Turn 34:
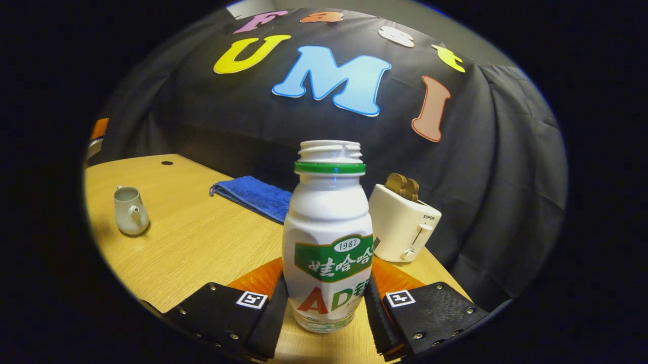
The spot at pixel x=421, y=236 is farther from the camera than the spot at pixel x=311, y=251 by 217mm.
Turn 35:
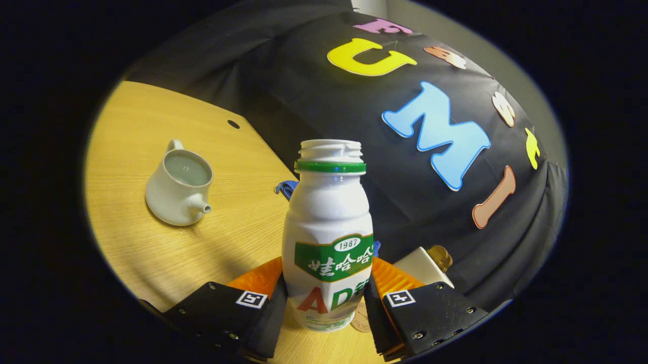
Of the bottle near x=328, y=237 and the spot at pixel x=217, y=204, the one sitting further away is the spot at pixel x=217, y=204.
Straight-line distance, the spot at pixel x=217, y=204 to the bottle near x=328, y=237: 232mm.
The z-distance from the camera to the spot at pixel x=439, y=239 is 436mm.
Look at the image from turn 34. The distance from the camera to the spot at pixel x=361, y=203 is 80mm.
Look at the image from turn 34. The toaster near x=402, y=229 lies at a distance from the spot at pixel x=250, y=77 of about 706mm.
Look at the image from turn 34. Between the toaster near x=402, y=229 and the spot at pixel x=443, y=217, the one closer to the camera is the toaster near x=402, y=229.
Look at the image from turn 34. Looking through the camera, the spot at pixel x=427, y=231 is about 284mm away.
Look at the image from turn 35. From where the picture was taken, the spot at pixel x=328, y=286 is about 71mm away.
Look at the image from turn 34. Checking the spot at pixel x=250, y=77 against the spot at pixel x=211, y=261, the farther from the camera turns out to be the spot at pixel x=250, y=77.
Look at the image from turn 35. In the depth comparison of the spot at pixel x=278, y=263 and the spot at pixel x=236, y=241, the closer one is the spot at pixel x=278, y=263.
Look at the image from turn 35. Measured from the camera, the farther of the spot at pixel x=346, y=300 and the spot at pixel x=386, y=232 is the spot at pixel x=386, y=232.
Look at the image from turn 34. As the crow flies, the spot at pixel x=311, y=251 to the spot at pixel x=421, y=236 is 316mm.
